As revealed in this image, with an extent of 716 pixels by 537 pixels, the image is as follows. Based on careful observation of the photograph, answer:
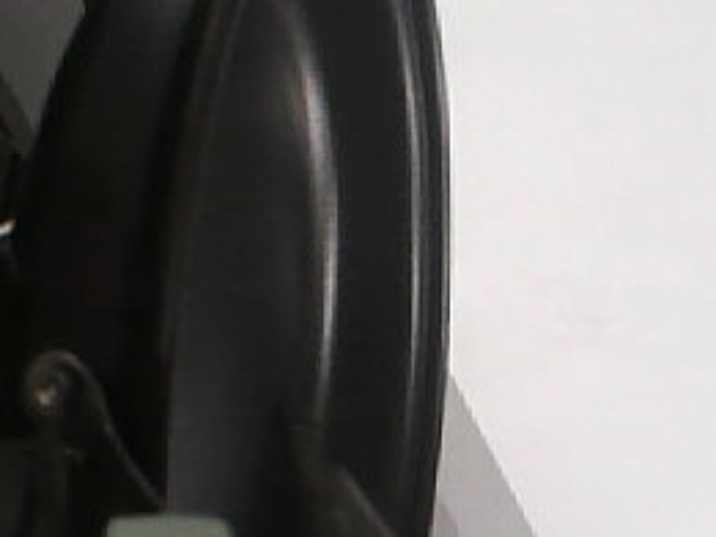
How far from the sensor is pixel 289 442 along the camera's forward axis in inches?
4.73

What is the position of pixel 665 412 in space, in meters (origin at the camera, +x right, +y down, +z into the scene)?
(0.196, 0.093, 0.910)

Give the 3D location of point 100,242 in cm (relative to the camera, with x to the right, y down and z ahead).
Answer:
(-2.8, -0.3, 14.6)

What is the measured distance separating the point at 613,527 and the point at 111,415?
103.3 cm

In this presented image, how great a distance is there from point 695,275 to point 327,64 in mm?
510

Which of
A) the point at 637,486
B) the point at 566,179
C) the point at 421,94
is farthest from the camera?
the point at 637,486

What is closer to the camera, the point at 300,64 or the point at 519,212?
the point at 300,64

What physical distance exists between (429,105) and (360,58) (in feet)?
0.07

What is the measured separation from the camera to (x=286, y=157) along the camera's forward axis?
26.7cm

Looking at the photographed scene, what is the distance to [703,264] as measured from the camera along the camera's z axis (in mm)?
730

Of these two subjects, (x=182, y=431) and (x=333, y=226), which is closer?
(x=182, y=431)

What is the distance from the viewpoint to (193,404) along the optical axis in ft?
0.75

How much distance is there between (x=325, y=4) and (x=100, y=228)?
0.404ft

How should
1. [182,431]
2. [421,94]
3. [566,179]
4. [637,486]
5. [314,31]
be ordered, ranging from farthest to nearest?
[637,486] → [566,179] → [421,94] → [314,31] → [182,431]

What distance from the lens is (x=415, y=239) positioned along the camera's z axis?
11.48 inches

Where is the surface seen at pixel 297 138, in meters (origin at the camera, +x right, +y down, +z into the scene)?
(-0.012, -0.026, 0.269)

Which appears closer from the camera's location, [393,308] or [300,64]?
[300,64]

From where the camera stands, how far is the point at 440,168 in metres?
0.29

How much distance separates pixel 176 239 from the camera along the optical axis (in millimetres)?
144

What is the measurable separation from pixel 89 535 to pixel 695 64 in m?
0.50

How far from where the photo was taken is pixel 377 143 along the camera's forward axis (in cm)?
28.2

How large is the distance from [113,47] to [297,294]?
0.12m

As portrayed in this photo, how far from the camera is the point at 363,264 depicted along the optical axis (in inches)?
11.37
